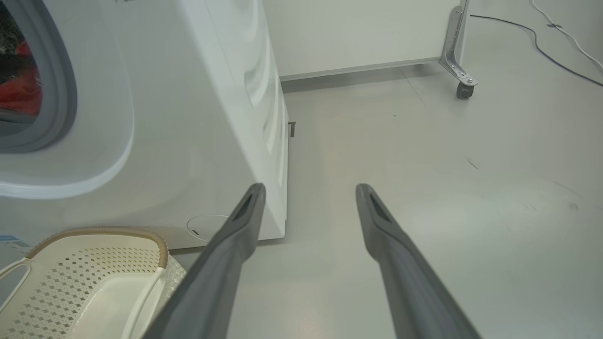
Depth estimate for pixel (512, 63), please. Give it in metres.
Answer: 0.806
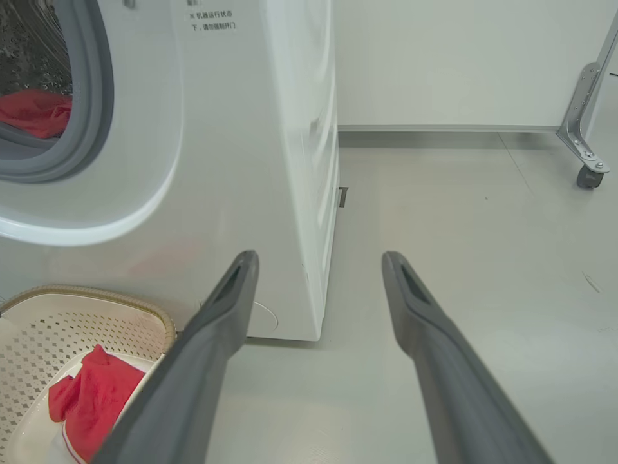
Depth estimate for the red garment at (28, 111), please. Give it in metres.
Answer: 0.347
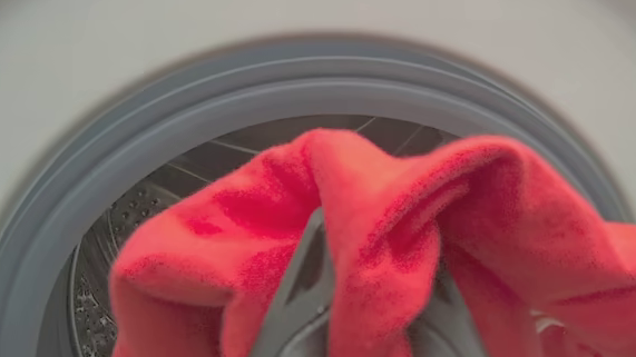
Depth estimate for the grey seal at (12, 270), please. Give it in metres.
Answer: 0.225
